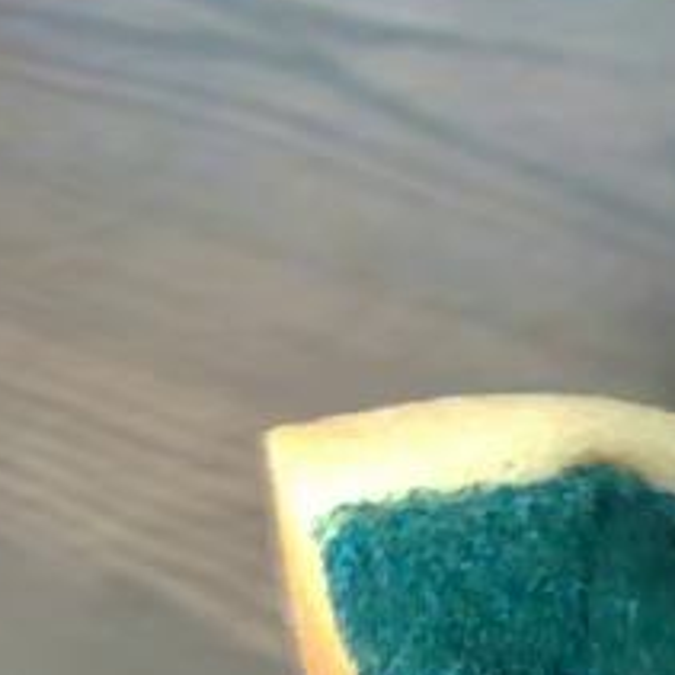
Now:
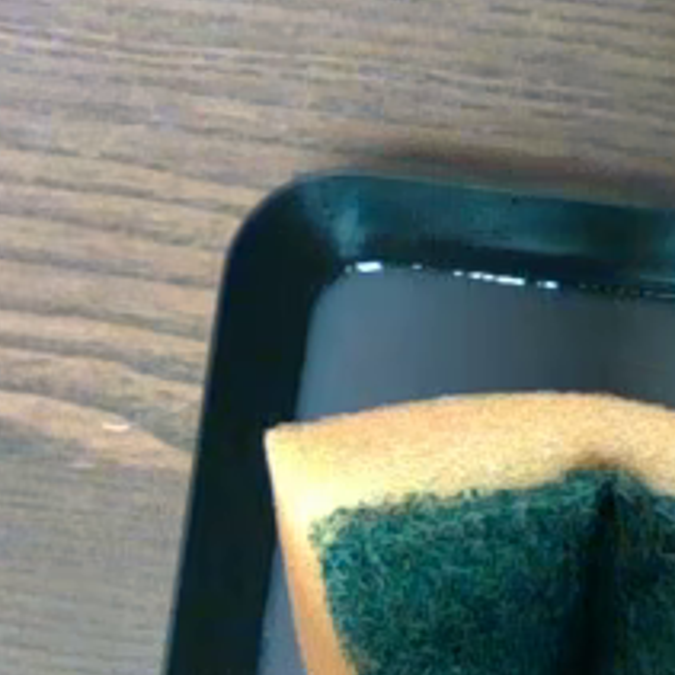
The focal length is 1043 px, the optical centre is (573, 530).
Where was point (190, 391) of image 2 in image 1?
hidden
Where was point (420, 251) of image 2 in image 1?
hidden
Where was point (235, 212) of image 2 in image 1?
hidden
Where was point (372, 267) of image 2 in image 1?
hidden
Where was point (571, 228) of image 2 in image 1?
out of view
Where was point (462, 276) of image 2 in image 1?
out of view
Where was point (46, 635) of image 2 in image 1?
out of view
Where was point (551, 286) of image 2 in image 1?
out of view
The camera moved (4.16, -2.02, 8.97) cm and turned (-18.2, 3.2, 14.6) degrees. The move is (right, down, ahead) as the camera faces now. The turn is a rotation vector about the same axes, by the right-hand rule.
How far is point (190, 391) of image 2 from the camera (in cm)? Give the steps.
Match in image 1: hidden, so can't triangulate
Depth ≈ 25.9 cm
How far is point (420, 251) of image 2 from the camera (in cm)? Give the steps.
Match in image 1: hidden, so can't triangulate
Depth ≈ 25.1 cm
